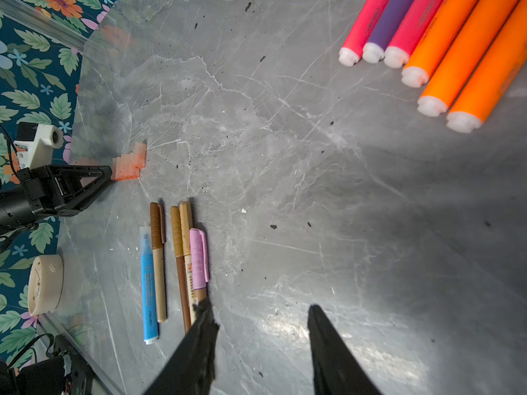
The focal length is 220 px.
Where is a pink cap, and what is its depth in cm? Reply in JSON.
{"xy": [196, 234], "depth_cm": 23.9}
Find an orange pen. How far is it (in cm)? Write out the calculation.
Pixel: (491, 11)
Edge pixels: (453, 43), (479, 60)
Size in the image = sqrt((479 - 453)^2 + (60 - 43)^2) = 31 px
True size: about 1.6 cm
Distance from the camera = focal length * true size / size in the image = 220 * 1.6 / 31 = 11.4 cm
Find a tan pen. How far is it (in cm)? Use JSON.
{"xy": [154, 208], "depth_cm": 29.5}
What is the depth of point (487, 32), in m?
0.114
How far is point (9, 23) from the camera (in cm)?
57.5
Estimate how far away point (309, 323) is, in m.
0.089
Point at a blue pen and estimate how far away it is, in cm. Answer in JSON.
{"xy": [150, 323], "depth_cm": 26.9}
